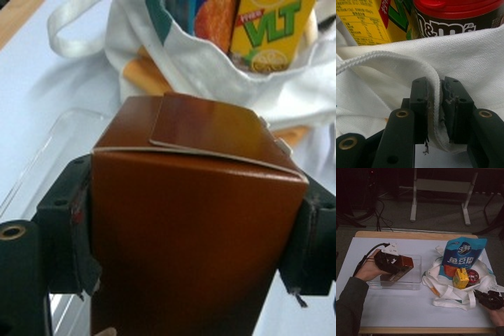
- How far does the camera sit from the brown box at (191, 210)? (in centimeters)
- 7.9cm
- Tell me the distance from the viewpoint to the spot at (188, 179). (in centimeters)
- 7.6cm
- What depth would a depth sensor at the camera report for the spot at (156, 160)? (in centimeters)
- 7.5cm
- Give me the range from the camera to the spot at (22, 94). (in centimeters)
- 33.4cm
